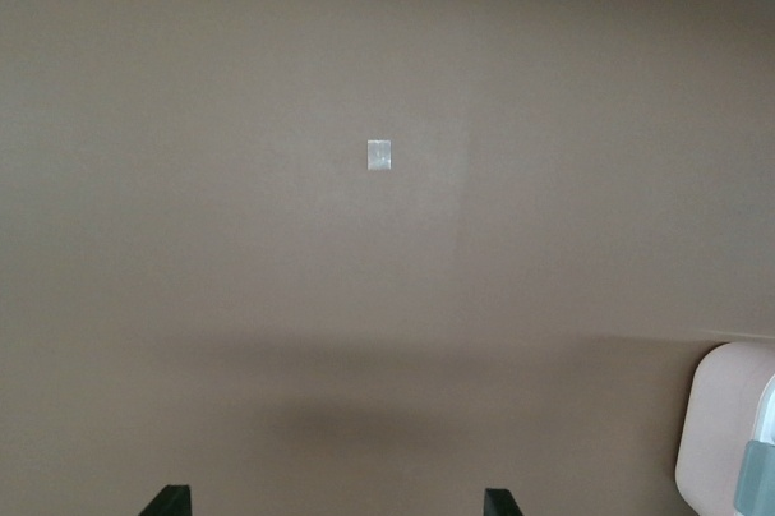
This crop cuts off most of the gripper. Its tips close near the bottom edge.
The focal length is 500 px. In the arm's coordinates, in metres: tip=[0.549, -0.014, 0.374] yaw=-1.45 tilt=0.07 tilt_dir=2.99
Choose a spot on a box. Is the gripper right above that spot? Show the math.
Box: at (730, 441)
Where the gripper would land: (367, 315)
Error right in the picture: about 0.329 m
Error up in the picture: about -0.104 m
Picture right, in the arm's axes = (cos(yaw), sin(yaw)) = (cos(-1.45), sin(-1.45)) = (0.121, -0.993)
Picture up, in the arm's axes = (-sin(yaw), cos(yaw)) = (0.993, 0.121)
Move = error right * picture right + error up * picture up = 0.329 * (0.121, -0.993) + (-0.104) * (0.993, 0.121) = (-0.063, -0.339) m
New position = tip + move = (0.549, -0.014) + (-0.063, -0.339) = (0.486, -0.353) m
Length of the move = sqrt((-0.063)^2 + (-0.339)^2) = 0.345 m
Lined up (within 0.02 m)? 0.345 >= 0.02, so no
